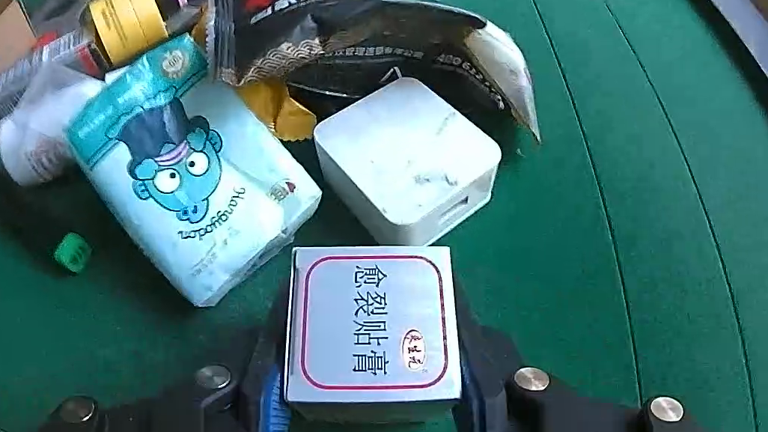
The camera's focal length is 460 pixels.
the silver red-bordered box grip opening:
3 cm
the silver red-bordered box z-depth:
9 cm
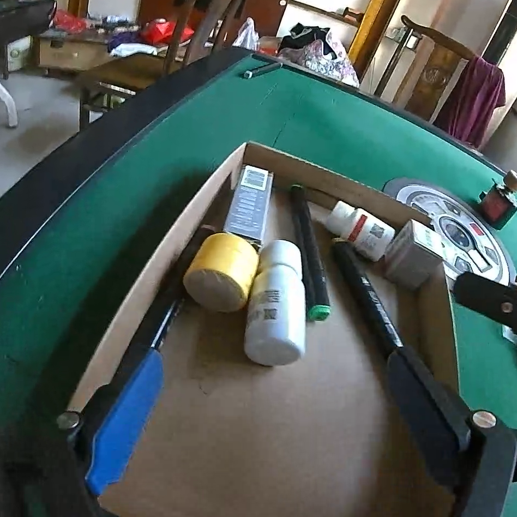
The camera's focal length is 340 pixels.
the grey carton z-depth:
26 cm
